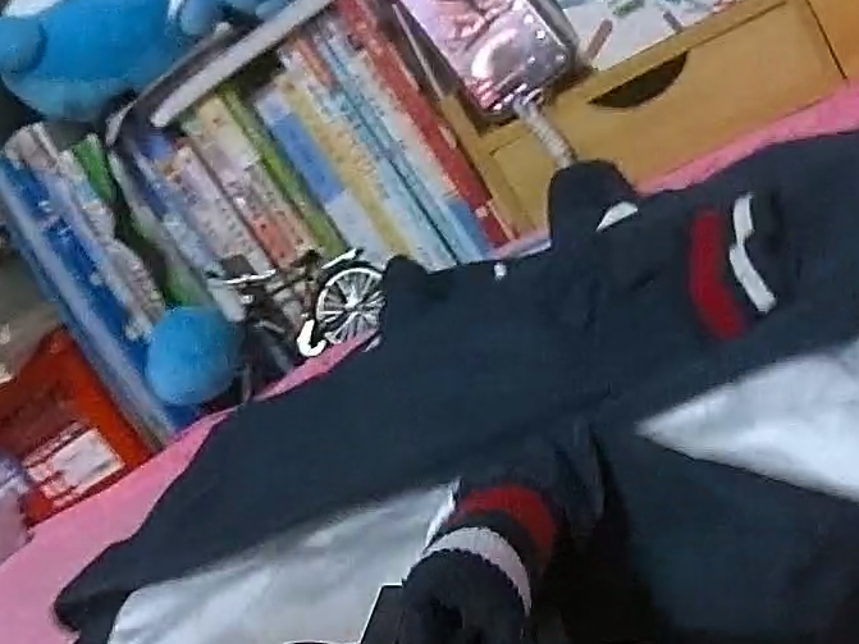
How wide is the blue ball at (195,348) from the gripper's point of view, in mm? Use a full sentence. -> The blue ball at (195,348) is approximately 74 millimetres in width.
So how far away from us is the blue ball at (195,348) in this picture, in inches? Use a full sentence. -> The blue ball at (195,348) appears at a camera distance of 27.7 inches.
